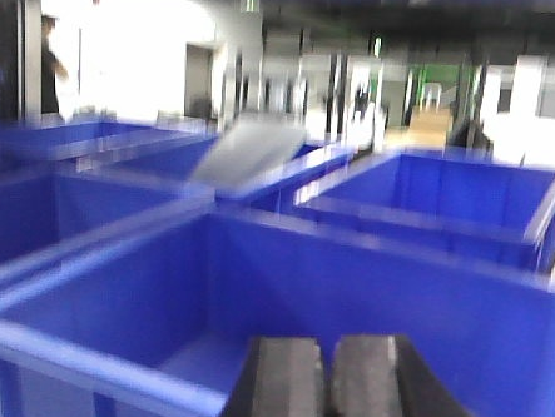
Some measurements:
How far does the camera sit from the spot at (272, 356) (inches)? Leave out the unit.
4

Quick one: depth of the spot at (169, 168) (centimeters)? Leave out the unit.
135

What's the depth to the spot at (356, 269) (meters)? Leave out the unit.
0.68

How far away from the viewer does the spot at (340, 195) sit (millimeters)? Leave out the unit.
998

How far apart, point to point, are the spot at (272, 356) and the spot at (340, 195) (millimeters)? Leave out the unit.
898

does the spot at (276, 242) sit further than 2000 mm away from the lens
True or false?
False

